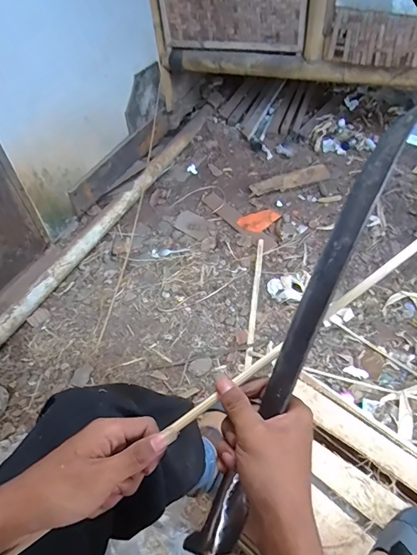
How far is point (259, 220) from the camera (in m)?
1.932
